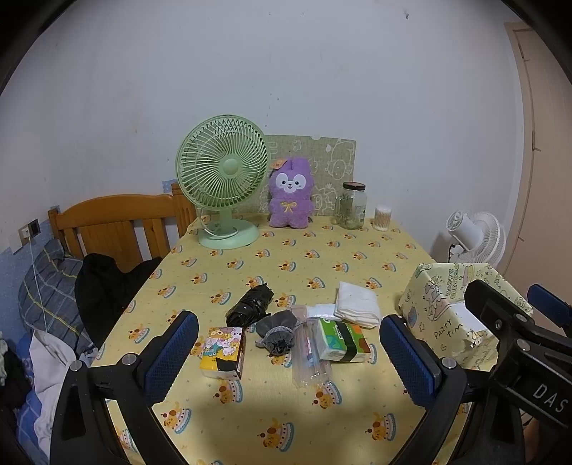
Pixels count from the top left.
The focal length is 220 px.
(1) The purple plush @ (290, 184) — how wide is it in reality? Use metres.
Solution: 0.121 metres
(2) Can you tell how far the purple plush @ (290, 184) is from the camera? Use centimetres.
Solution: 63.3 centimetres
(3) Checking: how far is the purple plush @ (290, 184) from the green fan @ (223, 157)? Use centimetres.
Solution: 26.8 centimetres
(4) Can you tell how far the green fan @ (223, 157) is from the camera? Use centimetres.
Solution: 40.3 centimetres
